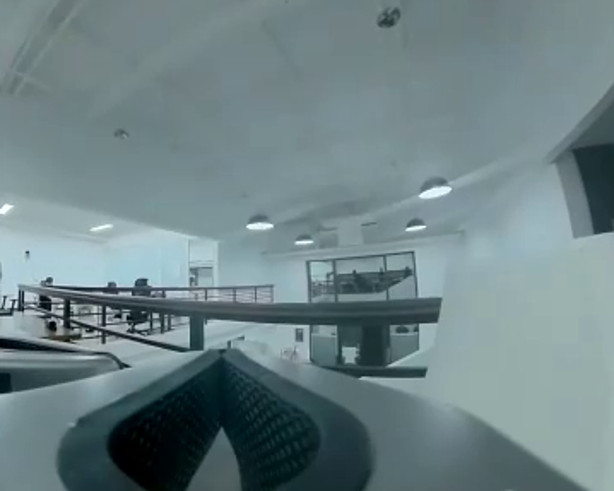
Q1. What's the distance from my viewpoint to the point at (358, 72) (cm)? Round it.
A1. About 312 centimetres.

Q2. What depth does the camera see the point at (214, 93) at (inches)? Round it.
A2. About 118 inches.

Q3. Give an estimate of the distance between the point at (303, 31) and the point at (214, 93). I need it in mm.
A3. About 1415 millimetres.

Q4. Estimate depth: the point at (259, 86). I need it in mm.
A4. About 3082 millimetres.

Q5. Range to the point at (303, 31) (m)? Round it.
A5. About 2.38 metres.

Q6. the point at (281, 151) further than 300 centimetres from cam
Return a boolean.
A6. True

